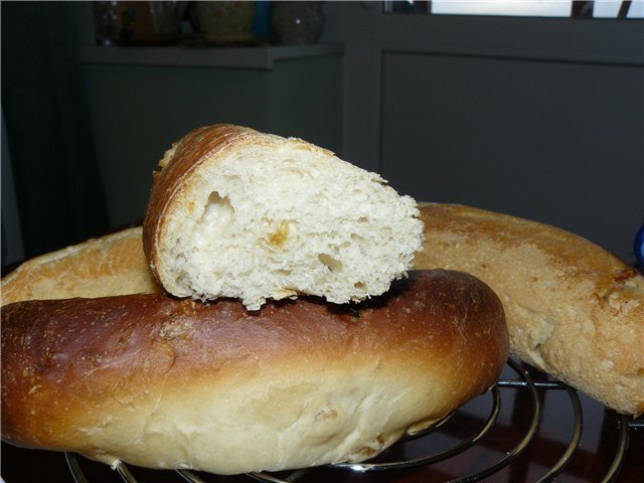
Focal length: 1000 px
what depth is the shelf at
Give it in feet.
5.2 feet
